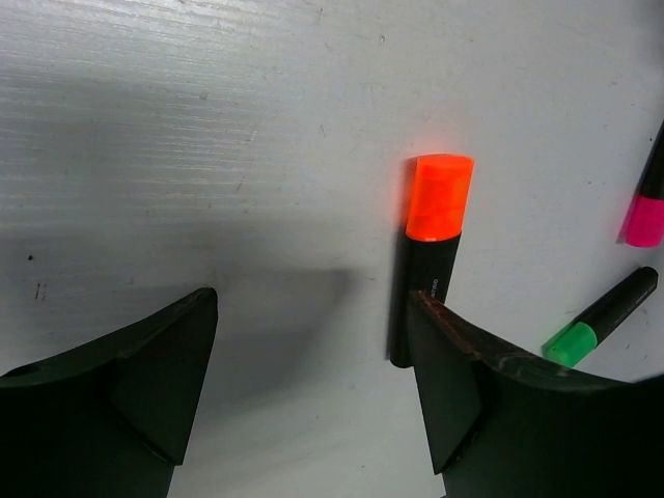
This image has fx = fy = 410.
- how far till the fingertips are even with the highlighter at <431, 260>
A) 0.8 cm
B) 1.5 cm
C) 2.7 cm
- C) 2.7 cm
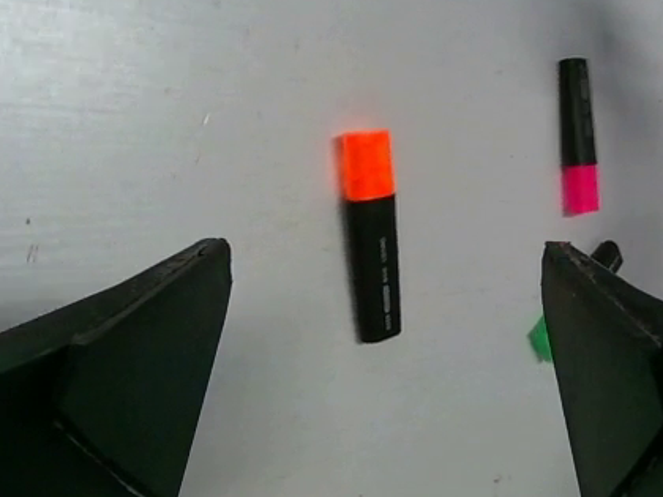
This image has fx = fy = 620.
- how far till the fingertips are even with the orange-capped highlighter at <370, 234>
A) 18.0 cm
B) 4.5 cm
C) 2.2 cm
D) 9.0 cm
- D) 9.0 cm
